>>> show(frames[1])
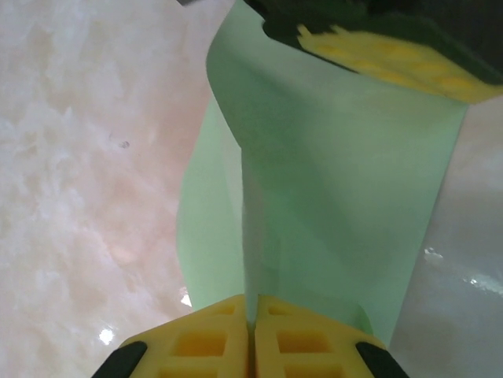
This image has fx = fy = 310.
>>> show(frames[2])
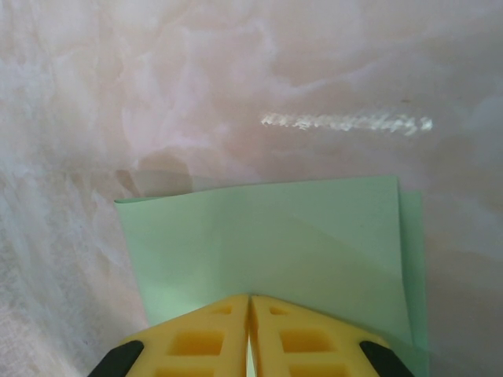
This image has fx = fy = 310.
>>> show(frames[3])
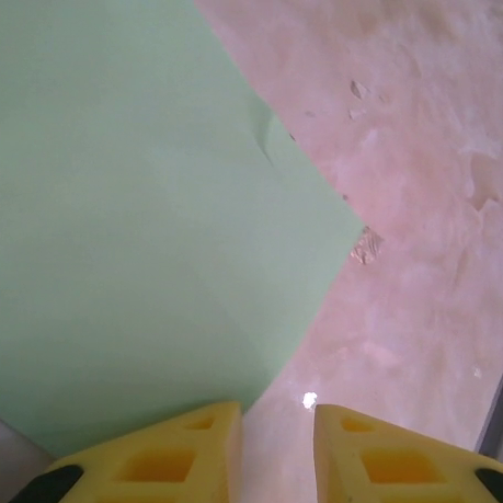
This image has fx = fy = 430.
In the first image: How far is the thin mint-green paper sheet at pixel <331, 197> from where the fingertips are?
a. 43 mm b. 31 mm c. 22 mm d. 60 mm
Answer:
a. 43 mm
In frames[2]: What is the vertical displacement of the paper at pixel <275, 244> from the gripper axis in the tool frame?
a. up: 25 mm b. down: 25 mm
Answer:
a. up: 25 mm
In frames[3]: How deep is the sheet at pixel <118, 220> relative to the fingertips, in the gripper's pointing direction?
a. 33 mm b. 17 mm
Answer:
b. 17 mm
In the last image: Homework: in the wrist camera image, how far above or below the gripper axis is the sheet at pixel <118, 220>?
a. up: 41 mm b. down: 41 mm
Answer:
a. up: 41 mm
